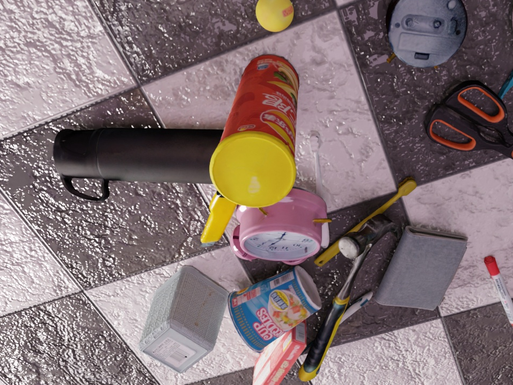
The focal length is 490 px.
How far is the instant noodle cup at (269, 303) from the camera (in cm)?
71.1
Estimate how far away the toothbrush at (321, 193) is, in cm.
65.6
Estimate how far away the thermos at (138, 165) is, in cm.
59.9
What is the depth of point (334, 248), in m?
0.68
